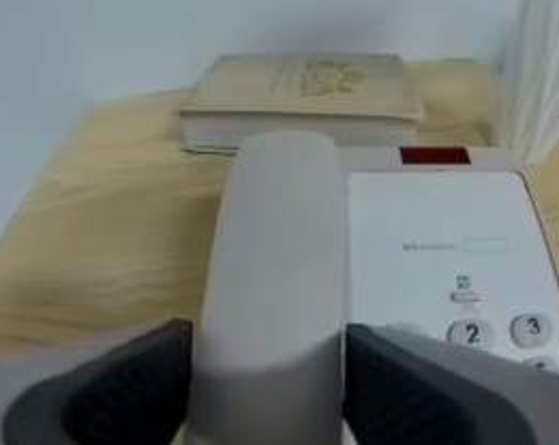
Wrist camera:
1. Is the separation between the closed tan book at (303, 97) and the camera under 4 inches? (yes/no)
No.
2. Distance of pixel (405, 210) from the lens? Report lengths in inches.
6.1 inches.
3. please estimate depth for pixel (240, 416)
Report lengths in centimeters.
9.3 centimeters.
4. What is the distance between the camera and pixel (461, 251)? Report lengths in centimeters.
14.3 centimeters.
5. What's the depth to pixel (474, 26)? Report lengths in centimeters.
39.7 centimeters.
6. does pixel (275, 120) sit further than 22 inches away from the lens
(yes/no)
No.
